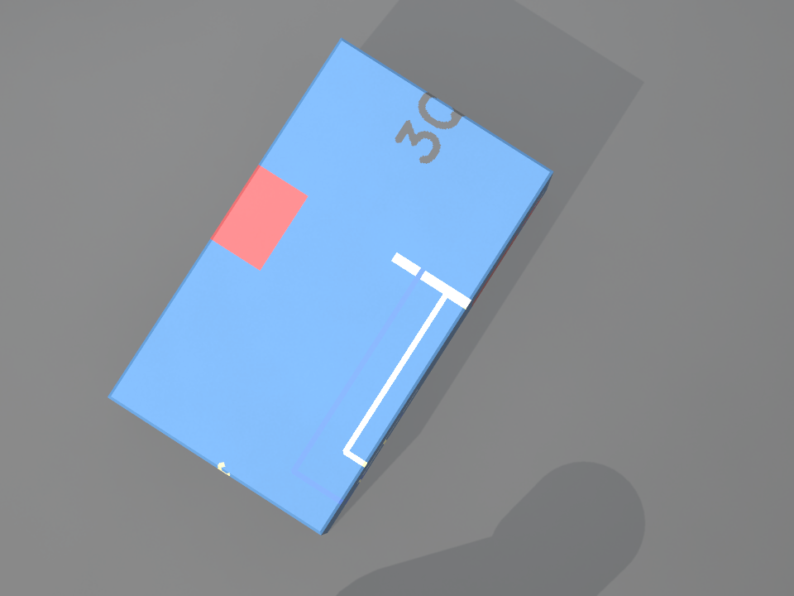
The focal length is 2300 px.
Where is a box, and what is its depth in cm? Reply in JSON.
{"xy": [332, 286], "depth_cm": 64.3}
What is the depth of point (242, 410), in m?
0.641
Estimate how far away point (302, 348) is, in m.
0.642
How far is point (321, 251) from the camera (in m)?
0.644
